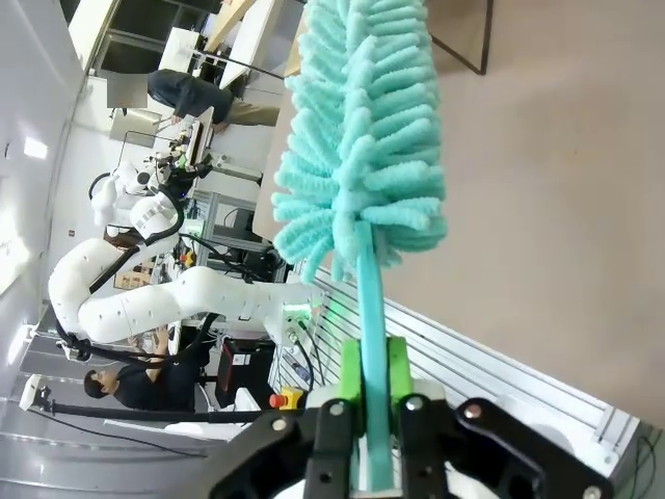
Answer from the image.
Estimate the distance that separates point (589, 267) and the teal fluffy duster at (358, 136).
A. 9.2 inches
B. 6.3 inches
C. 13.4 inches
C.
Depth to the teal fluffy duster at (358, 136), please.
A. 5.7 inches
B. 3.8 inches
A.
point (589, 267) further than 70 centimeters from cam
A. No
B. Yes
A.
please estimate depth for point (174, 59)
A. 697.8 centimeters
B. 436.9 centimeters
B.
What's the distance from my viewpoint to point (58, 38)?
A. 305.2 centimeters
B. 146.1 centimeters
A.
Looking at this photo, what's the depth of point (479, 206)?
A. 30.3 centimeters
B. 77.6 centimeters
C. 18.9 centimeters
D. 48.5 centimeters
D.
